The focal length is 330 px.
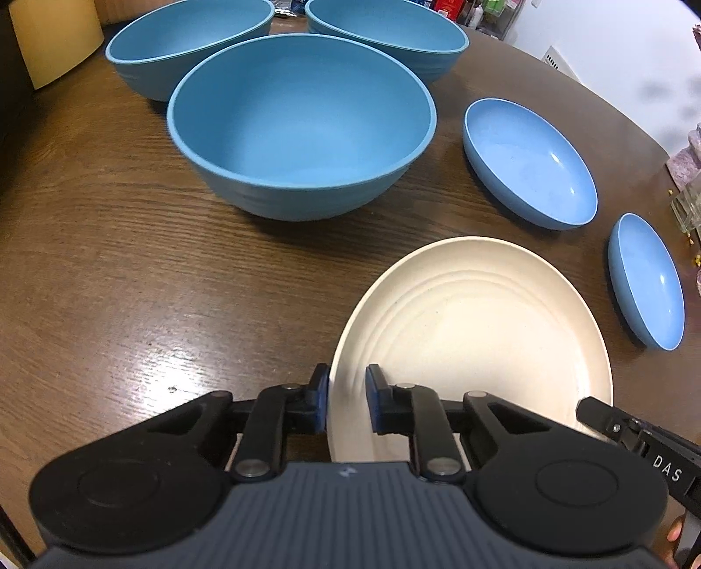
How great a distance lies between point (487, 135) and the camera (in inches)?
9.70

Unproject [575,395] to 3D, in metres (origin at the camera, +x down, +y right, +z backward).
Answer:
(0.071, 0.154, -0.177)

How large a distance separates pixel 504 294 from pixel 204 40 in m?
0.34

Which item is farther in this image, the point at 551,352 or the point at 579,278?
the point at 579,278

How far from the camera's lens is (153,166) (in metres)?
0.20

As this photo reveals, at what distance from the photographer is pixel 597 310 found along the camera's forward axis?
0.22m

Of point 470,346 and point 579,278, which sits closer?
point 470,346

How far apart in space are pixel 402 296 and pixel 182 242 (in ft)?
0.45

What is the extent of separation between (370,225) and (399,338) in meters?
0.08

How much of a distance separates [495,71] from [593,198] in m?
0.23

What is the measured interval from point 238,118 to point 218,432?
19.2cm

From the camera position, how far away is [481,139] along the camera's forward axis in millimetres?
243

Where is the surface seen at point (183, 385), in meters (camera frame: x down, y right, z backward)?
(0.051, -0.090, -0.154)

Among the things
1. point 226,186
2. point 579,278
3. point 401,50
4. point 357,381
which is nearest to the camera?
point 226,186

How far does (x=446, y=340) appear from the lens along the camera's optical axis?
0.18 metres

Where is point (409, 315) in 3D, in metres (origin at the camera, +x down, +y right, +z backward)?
(0.013, 0.033, -0.178)

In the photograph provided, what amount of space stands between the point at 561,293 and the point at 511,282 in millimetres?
39

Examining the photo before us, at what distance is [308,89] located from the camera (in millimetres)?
197

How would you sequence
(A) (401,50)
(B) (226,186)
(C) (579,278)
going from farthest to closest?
(C) (579,278) → (A) (401,50) → (B) (226,186)

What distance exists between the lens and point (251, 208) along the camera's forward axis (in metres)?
0.15

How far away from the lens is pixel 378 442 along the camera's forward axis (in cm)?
15.0

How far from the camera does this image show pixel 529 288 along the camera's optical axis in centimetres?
19.3

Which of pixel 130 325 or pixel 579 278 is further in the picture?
pixel 579 278
